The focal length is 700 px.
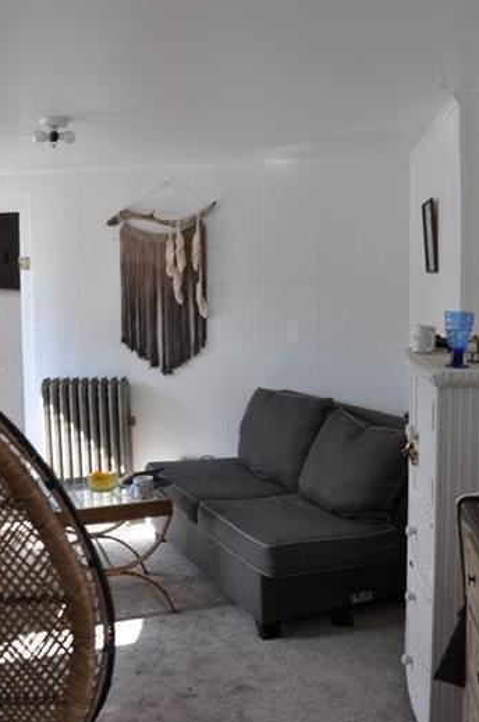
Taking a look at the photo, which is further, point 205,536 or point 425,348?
point 205,536

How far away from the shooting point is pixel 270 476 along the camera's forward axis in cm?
427

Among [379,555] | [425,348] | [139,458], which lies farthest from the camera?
[139,458]

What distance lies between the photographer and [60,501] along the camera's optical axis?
0.94m

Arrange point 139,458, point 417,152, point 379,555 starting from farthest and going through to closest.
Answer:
1. point 139,458
2. point 417,152
3. point 379,555

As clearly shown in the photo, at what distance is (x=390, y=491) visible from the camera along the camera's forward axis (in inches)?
129

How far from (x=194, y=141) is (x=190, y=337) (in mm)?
1405

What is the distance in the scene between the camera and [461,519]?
1.79 meters

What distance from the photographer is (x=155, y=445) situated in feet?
16.8

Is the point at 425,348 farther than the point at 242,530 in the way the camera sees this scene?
No

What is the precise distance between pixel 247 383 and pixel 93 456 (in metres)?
1.22

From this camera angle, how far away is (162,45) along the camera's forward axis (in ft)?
8.29

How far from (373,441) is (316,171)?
216cm

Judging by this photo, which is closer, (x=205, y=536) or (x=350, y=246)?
(x=205, y=536)

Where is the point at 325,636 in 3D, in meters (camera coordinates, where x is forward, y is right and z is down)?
(3.08, 0.38, 1.21)

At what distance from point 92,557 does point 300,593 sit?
227 cm

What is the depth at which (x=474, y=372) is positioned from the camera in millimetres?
1999

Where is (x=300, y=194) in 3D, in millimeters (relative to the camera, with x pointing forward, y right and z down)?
(4810, 425, -1168)

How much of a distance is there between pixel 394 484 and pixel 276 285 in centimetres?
202

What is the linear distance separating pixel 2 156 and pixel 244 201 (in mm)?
1615

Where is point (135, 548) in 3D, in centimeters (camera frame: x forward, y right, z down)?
(421, -61, 112)

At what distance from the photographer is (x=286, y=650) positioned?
297 centimetres

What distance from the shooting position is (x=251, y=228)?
4896 millimetres
